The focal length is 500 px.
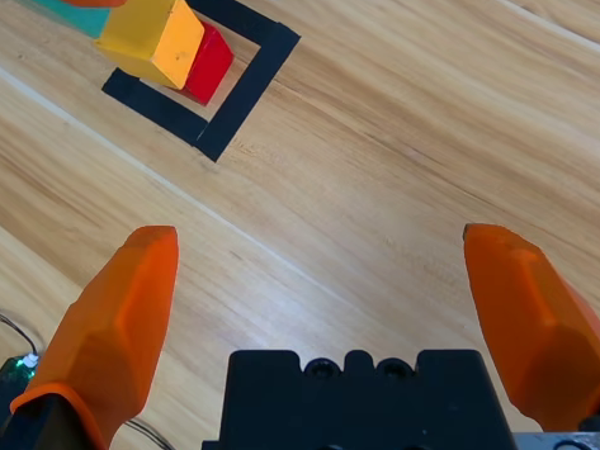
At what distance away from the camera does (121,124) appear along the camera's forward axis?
341 mm

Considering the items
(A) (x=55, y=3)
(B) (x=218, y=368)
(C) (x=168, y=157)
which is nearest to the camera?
(A) (x=55, y=3)

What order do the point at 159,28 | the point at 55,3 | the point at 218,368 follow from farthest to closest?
the point at 218,368
the point at 159,28
the point at 55,3

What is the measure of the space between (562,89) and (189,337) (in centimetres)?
28.0

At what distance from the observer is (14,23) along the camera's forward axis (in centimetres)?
36.3

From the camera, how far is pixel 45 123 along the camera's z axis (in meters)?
0.35

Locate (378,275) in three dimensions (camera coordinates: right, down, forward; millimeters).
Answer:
(48, 31, 306)

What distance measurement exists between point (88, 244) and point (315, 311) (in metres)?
0.16

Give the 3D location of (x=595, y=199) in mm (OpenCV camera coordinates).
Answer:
(176, -15, 293)

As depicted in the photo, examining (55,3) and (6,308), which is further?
(6,308)

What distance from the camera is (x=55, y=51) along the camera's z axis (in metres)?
0.35

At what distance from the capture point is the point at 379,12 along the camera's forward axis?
0.32 m

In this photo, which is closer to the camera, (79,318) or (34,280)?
(79,318)

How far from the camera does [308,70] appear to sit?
0.33 meters

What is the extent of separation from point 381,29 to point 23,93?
25.7cm

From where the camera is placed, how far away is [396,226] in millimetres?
308

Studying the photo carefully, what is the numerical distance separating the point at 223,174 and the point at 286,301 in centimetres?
9.2

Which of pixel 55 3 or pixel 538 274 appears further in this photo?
pixel 55 3

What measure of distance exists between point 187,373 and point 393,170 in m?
0.18

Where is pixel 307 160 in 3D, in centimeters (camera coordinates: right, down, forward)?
(0.5, -4.2, 32.0)

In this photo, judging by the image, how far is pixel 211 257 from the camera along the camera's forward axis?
0.32 metres

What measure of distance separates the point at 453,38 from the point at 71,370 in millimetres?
303

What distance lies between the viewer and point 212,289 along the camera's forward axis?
12.57 inches
